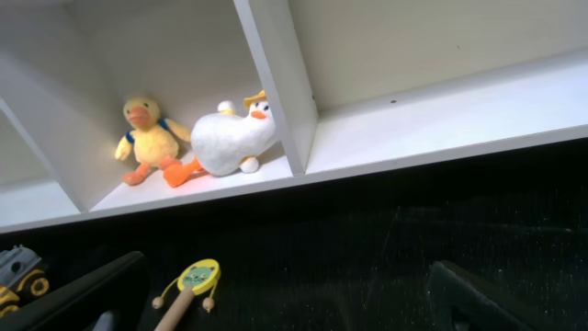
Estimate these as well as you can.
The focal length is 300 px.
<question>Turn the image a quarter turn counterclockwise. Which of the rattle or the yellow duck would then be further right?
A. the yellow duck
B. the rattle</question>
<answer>B</answer>
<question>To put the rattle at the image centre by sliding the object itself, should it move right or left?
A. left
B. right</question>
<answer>B</answer>
